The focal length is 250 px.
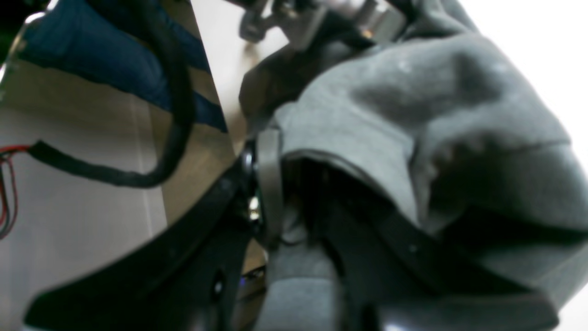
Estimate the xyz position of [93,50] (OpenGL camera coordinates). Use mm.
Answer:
(-497, 283, -614)

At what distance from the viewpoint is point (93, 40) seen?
60.8 centimetres

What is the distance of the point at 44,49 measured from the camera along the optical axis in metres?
0.56

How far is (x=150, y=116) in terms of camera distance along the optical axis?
4.771ft

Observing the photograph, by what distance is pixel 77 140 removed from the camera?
1.12m

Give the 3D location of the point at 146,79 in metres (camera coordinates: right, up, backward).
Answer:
(-0.435, 0.254, -0.736)

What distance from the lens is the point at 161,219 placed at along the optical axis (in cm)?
137.9

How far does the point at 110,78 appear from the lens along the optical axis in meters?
0.68

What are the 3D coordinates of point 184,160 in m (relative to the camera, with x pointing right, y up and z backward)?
(-0.591, 0.028, -1.350)

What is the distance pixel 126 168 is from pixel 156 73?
73.3cm

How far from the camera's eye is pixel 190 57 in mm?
1029

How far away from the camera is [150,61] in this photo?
737mm

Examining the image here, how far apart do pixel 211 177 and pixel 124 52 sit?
692 millimetres

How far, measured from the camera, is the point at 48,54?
1.851 ft
